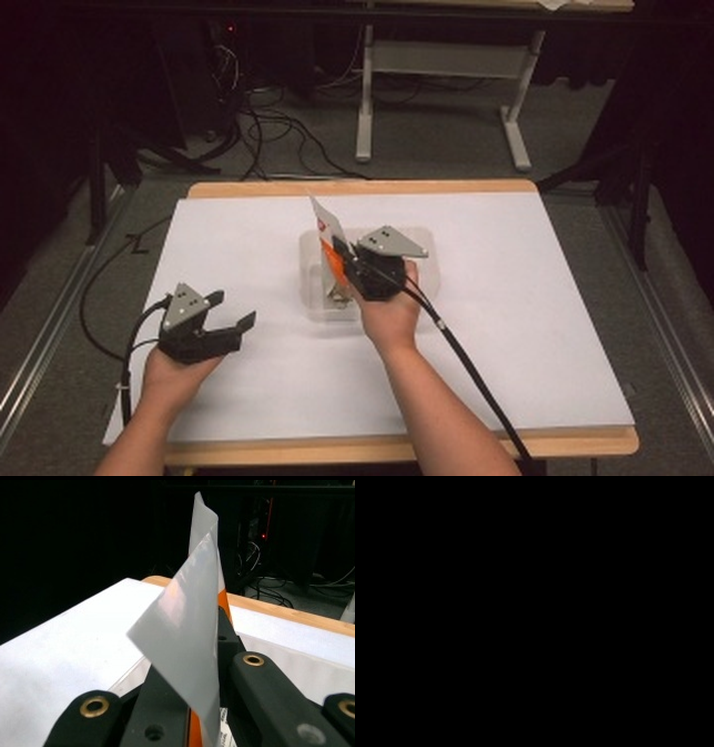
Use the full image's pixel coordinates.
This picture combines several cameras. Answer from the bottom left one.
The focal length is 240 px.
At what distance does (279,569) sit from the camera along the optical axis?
5.860 ft

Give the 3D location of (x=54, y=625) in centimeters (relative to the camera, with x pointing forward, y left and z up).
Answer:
(39.6, 20.5, -1.9)

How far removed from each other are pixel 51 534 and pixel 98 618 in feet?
2.447

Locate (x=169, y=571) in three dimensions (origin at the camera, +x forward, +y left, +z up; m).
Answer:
(1.503, 0.052, 0.259)

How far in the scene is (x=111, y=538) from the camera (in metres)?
1.199

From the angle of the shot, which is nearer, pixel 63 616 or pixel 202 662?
pixel 202 662

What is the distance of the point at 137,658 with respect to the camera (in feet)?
1.033

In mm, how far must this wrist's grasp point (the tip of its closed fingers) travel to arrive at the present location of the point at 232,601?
329

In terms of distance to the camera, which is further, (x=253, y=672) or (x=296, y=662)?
(x=296, y=662)

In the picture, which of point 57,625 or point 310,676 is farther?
point 57,625

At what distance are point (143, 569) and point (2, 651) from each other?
1137 millimetres

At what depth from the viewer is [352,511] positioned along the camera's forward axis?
1477mm

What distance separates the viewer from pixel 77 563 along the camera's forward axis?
108.5 centimetres

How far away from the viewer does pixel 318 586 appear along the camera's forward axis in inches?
67.44

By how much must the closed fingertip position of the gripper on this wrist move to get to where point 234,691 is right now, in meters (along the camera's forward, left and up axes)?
(-0.037, -0.009, -0.016)

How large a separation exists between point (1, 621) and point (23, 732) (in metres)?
0.823

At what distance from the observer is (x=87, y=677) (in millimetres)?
295

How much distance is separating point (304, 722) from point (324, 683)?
0.467 ft

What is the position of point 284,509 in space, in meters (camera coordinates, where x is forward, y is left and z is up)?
(1.612, -0.720, 0.698)

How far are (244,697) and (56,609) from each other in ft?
3.741

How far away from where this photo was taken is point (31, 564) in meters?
0.926

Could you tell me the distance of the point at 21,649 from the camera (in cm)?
35.1

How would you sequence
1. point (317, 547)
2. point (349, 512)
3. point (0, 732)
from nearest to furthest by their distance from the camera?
1. point (0, 732)
2. point (317, 547)
3. point (349, 512)

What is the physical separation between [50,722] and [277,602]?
158.5 cm

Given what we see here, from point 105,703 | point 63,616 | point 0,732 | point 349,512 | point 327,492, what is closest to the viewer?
point 105,703

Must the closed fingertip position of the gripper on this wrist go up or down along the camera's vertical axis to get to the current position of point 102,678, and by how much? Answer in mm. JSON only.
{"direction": "down", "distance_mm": 70}

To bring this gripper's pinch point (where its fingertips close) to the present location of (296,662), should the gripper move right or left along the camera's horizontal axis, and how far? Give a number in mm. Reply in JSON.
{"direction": "right", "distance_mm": 77}
